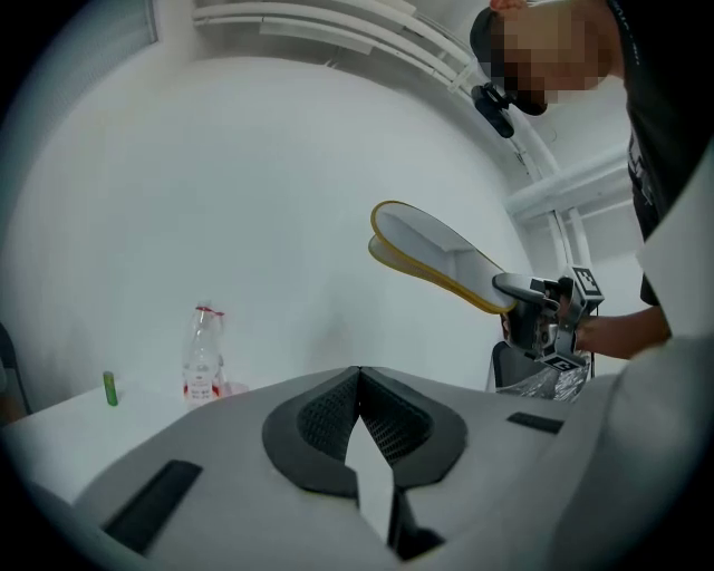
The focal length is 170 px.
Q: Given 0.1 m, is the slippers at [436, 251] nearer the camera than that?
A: no
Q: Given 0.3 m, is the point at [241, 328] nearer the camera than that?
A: no
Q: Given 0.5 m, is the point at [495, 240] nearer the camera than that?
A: no
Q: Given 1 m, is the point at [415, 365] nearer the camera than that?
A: yes
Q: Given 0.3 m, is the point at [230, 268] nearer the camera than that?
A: no
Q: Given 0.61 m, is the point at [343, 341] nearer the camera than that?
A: yes
